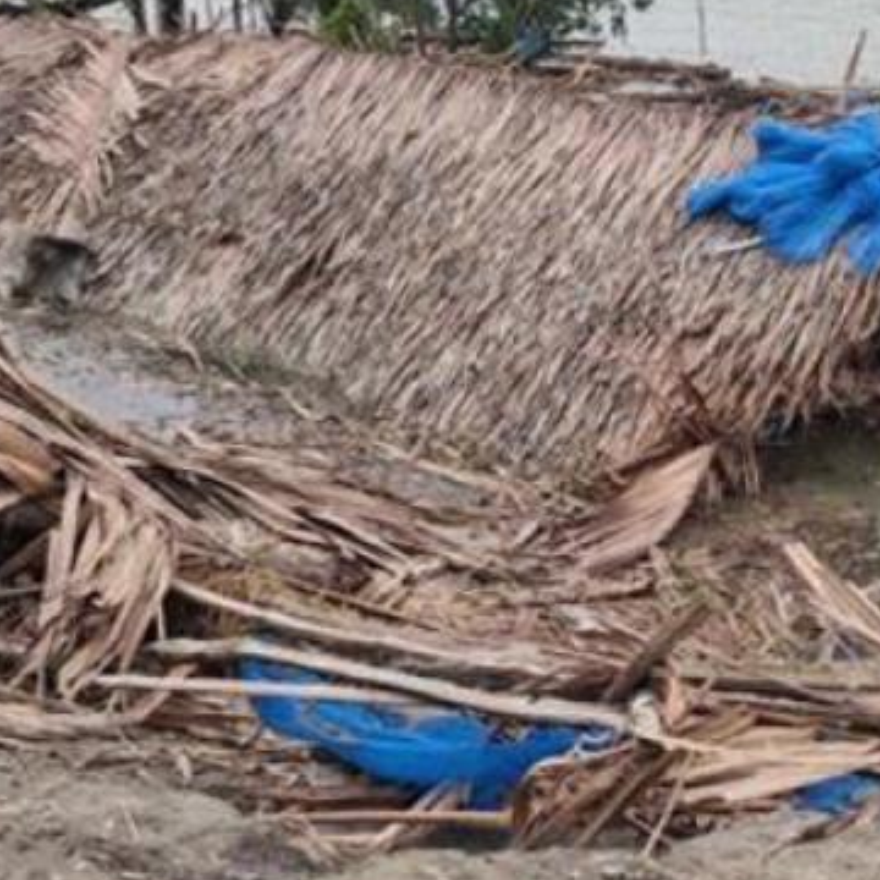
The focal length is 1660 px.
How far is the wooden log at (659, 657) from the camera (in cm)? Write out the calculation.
Opposite edges: (700, 607), (608, 703)
Real span ≈ 33.2 cm
Span in the image = √((700 - 608)² + (703 - 607)²) = 133 px
Distance from the camera = focal length · real span / span in the image = 1660 · 33.2 / 133 = 414.4 cm
